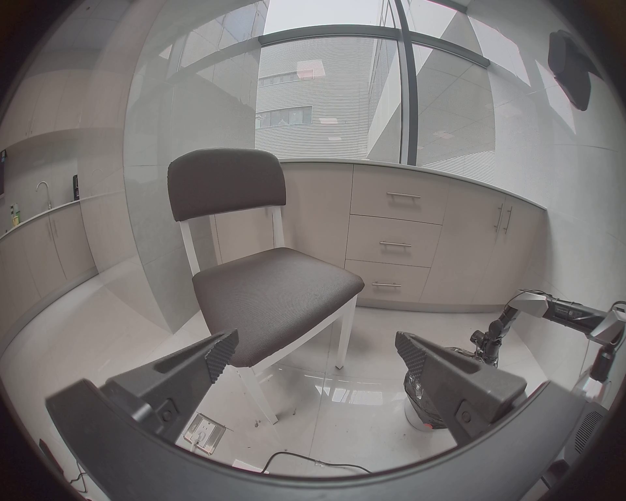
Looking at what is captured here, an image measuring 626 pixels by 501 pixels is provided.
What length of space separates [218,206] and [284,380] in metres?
0.668

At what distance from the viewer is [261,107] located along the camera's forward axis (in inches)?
43.51

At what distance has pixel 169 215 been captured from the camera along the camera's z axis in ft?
2.074

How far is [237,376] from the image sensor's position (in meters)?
0.541

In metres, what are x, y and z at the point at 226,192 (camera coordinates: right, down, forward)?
(-0.265, -0.175, 0.463)

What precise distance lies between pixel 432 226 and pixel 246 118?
1.424m

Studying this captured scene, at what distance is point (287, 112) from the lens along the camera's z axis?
3.554 ft

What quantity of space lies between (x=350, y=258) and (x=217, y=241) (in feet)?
2.570

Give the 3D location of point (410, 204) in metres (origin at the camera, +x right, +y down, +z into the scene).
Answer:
(0.436, -0.203, 0.678)

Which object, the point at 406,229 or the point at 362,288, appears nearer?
the point at 362,288

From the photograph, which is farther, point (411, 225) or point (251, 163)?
point (411, 225)

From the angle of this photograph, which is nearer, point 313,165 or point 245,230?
point 313,165

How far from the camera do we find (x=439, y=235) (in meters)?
0.693

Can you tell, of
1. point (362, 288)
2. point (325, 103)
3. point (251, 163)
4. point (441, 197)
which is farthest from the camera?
point (325, 103)

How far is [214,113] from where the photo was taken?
2.396 ft

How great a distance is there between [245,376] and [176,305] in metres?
0.746

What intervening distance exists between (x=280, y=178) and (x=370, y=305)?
85.1 centimetres

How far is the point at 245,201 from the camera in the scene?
51.6 centimetres

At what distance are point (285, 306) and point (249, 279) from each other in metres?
0.151

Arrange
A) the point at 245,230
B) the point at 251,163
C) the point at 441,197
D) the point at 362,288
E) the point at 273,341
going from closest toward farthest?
the point at 273,341
the point at 362,288
the point at 251,163
the point at 441,197
the point at 245,230

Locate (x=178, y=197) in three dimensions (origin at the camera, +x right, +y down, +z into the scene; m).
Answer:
(-0.366, -0.142, 0.370)

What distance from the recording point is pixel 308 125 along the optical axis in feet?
3.584

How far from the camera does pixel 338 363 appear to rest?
1.965 feet
